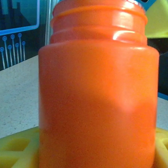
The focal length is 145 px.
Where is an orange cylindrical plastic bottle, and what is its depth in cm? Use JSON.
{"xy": [98, 101], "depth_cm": 4.8}
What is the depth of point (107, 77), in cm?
4.8
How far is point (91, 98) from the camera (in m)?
0.05
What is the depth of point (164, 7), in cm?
12.6
